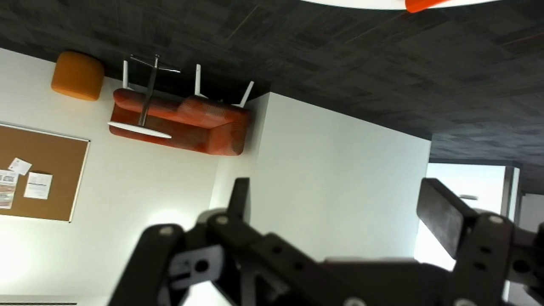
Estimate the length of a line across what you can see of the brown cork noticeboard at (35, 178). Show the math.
Actual size: about 139.5 cm
Opposite edges: (28, 217), (45, 131)
Size in pixels = sqrt((45 - 28)^2 + (217 - 131)^2) = 88 px
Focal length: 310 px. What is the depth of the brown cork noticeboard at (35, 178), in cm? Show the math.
Depth = focal length * actual size / size in pixels = 310 * 139.5 / 88 = 491.4 cm
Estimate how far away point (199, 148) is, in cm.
567.3
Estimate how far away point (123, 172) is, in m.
5.442
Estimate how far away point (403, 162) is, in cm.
527.5
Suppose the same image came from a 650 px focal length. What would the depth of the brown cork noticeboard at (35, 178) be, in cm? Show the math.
Depth = focal length * actual size / size in pixels = 650 * 139.5 / 88 = 1030.4 cm
